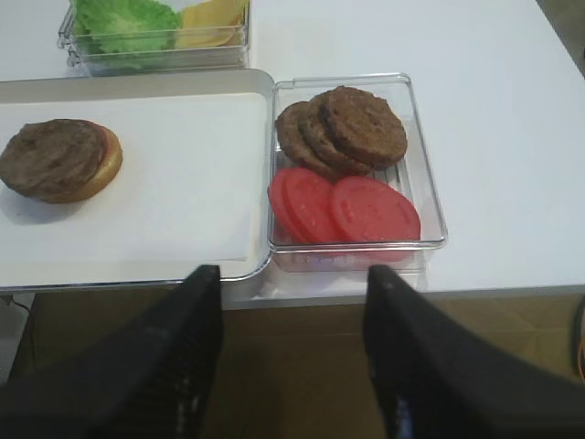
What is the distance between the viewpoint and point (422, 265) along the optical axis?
0.36 meters

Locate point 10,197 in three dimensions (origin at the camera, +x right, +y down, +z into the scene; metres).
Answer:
(-0.270, -0.008, 0.426)

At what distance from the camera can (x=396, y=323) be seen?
0.296 feet

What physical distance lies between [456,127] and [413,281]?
0.602 ft

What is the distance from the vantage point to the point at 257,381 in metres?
1.11

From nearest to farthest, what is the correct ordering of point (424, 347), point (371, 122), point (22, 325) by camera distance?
point (424, 347)
point (371, 122)
point (22, 325)

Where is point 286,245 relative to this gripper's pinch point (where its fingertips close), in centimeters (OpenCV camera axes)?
(-0.6, 0.4, 20.5)

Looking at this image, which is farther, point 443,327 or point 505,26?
point 505,26

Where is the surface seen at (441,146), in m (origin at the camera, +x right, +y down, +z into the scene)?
(0.145, -0.058, 0.443)

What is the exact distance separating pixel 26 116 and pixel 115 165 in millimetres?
148

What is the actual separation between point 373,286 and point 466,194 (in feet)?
1.09

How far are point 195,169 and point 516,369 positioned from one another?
0.40 m

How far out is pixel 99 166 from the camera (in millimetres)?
418

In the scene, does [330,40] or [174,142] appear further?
[330,40]

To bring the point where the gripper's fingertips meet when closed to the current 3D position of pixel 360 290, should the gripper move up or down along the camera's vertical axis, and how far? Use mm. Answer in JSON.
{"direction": "down", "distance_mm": 43}

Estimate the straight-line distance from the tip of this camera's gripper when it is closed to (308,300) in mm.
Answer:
243

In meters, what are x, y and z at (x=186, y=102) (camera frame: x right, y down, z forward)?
(-0.119, -0.114, 0.494)

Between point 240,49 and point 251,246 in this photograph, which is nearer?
point 251,246

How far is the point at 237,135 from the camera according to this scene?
46.1 centimetres

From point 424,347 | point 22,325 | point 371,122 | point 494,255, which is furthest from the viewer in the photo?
point 22,325

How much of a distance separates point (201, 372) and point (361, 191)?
297mm

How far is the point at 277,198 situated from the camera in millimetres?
339

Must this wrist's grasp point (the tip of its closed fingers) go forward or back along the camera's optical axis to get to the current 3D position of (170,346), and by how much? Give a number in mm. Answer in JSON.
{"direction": "back", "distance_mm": 46}

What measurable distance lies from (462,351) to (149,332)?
0.179 feet

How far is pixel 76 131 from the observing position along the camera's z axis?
0.42 metres

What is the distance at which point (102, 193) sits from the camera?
0.42m

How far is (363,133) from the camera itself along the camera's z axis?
0.39m
